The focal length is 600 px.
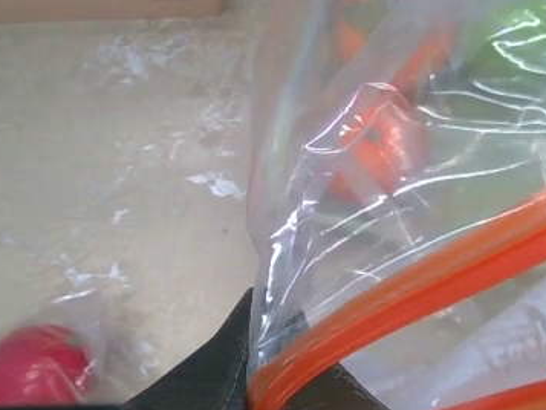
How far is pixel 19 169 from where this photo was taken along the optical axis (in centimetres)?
42.2

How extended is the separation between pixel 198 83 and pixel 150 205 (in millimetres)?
94

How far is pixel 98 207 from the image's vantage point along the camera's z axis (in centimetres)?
41.5

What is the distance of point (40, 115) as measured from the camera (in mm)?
430

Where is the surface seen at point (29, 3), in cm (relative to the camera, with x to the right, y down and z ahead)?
(-16.9, -14.0, 41.8)

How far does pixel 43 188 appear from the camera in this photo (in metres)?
0.42

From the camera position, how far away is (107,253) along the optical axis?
0.41 m

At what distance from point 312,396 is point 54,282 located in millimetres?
358

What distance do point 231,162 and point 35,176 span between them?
0.14 meters

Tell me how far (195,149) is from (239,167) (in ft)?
0.11

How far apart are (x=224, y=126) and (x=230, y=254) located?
3.59 inches

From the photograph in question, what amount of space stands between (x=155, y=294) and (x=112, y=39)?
7.45 inches

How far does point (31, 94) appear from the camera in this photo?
1.421 ft

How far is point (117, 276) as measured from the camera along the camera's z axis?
405 mm

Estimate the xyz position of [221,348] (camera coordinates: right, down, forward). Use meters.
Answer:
(-0.009, 0.025, 0.103)

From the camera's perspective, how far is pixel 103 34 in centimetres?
44.1

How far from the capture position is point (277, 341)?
105mm

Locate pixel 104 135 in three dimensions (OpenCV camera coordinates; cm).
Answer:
(-11.8, -4.9, 42.5)
